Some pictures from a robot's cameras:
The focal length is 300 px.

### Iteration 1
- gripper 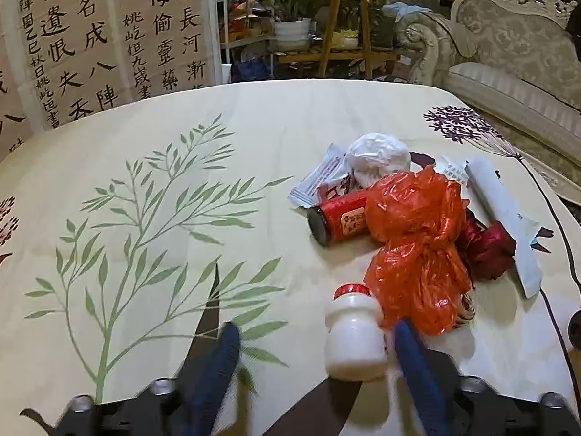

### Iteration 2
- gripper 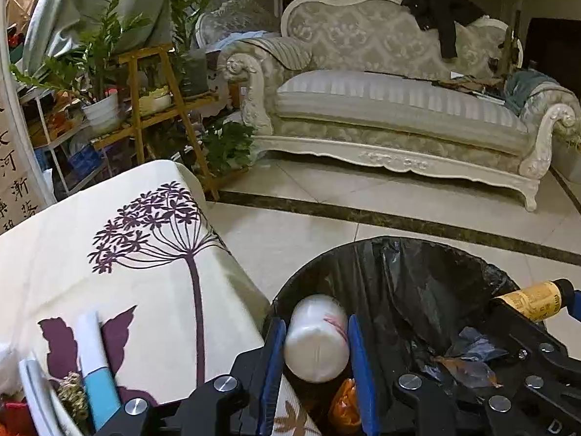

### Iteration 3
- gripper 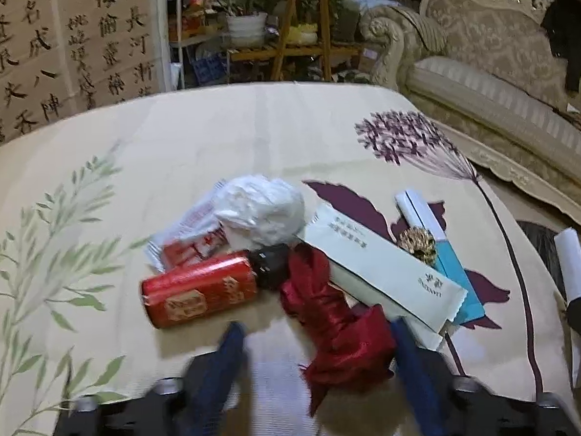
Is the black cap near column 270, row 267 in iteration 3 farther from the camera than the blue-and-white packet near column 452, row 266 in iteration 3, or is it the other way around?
blue-and-white packet
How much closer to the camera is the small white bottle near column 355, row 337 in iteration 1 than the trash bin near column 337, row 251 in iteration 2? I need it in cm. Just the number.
21.0
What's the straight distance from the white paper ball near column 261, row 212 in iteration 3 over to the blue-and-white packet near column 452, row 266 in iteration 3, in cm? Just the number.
10.7
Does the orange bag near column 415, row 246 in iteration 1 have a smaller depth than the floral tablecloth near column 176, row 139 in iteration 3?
Yes.
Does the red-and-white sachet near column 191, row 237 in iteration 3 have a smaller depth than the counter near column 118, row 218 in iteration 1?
Yes.
